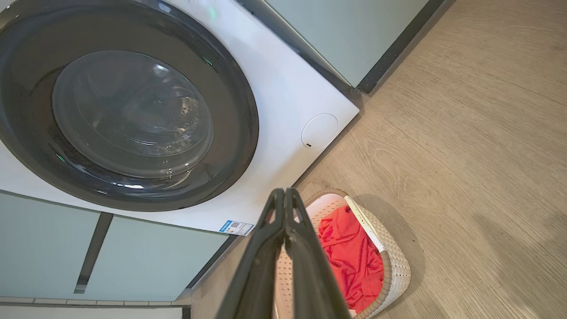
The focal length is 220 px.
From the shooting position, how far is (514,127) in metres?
0.366

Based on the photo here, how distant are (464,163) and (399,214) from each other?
159mm

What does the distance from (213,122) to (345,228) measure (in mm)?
370

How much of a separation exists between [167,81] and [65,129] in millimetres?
228

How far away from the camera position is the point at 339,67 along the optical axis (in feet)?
1.754

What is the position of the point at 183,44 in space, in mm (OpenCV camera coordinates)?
(-167, -193, 368)

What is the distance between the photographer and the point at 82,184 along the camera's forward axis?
484 mm

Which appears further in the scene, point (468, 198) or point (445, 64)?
point (445, 64)

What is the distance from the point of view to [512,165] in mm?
353

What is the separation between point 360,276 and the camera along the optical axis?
0.423 m

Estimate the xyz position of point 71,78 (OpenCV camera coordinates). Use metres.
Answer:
(-0.379, -0.145, 0.379)

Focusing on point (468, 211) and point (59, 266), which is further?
point (59, 266)

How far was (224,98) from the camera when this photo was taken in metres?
0.449

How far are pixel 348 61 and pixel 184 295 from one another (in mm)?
1276

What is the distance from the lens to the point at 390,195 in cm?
50.0

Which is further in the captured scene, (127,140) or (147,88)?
(127,140)

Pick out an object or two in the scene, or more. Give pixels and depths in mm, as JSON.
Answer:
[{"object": "basket", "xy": [392, 261], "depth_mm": 321}]

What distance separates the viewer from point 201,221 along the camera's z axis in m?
0.709
